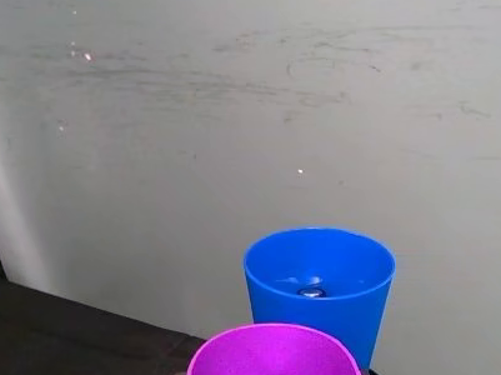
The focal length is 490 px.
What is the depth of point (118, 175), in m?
0.786
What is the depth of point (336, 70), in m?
0.562
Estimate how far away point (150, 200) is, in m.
0.783
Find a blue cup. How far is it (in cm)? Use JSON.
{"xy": [320, 278], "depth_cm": 23.0}
